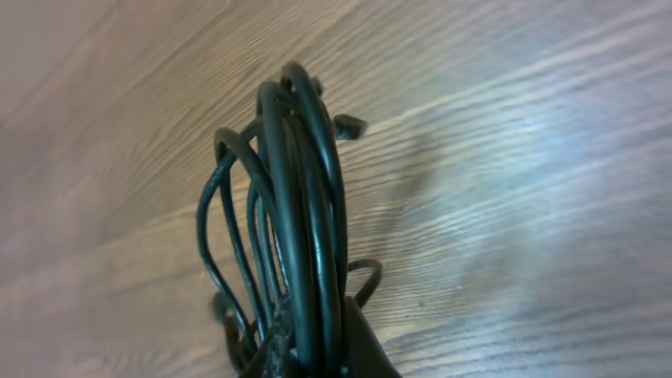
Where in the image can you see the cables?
(299, 210)

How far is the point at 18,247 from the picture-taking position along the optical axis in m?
0.704

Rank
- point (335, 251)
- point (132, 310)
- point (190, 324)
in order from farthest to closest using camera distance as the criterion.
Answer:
point (132, 310), point (190, 324), point (335, 251)

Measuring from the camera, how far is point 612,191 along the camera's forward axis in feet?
0.676

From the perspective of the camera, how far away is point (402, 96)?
0.281 meters

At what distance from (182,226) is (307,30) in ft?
0.897

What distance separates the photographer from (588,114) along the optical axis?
0.215 m

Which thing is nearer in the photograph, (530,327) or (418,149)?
(530,327)

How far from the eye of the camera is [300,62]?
0.340 m

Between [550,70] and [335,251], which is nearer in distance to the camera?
[335,251]

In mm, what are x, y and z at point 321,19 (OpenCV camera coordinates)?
(-11, -163, 330)

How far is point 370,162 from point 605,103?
16.4 cm

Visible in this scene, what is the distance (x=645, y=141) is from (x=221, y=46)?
0.405 meters

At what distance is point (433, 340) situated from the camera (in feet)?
0.839

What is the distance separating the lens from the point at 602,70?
21.3 cm

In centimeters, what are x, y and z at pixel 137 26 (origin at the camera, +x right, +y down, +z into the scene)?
(-29.7, -24.3, 51.1)

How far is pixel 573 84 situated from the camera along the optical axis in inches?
8.66

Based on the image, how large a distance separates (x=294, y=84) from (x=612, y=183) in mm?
217
